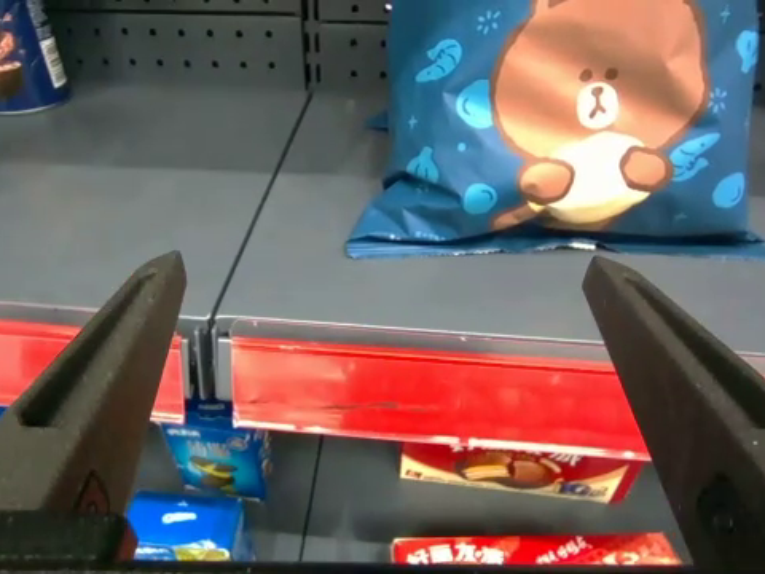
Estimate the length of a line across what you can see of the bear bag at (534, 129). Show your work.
Actual size ≈ 15.7 cm
Edge pixels: (391, 129), (748, 129)
Apparent size = 748 − 391 = 357 px
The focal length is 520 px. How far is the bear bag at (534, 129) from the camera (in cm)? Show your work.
Distance from the camera = focal length × actual size ÷ apparent size = 520 × 15.7 ÷ 357 = 22.9 cm
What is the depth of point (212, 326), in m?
0.229
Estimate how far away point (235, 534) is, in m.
0.447
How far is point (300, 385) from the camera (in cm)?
22.2
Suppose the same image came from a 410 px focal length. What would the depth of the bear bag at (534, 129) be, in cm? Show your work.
Distance from the camera = focal length × actual size ÷ apparent size = 410 × 15.7 ÷ 357 = 18.0 cm
